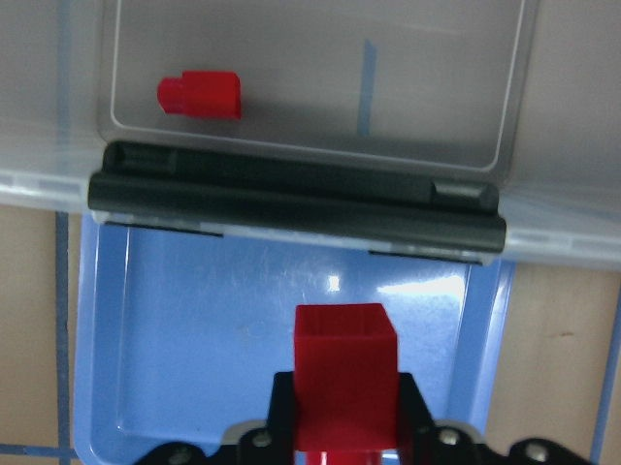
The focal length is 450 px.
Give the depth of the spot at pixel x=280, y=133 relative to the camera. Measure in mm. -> It's about 347 millimetres away.
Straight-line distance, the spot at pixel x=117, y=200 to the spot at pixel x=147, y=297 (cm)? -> They're about 19.5 centimetres apart.
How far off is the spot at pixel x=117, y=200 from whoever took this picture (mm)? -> Close to 189 millimetres.
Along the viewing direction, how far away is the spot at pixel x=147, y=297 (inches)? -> Somewhere near 14.3 inches.
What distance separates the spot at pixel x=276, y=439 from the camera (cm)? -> Close to 11.3 centimetres.
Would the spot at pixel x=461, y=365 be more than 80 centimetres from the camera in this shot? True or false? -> false
